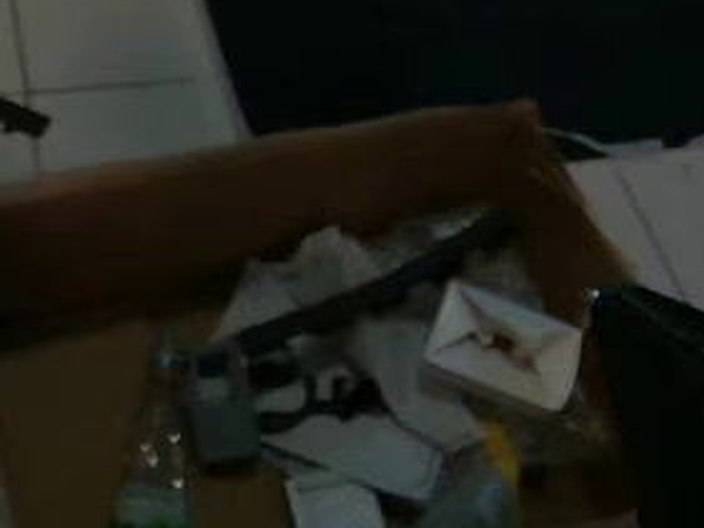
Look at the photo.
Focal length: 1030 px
The z-distance from the camera to the point at column 549, row 451 is 80.5 centimeters.
The z-distance from the camera to the point at column 319, row 326 is 77.4 centimeters.
The z-distance from the camera to the point at column 121, row 341 is 79.2 centimeters.
The z-distance from the camera to the point at column 454, row 421 is 79.4 centimeters.
The z-distance from the camera to the point at column 108, row 479 is 74.0 centimeters.
The z-distance from the camera to the point at column 687, row 404 is 9.9 centimeters.
Relative to the camera, the point at column 171, row 111 sits at a depth of 92.6 centimeters.
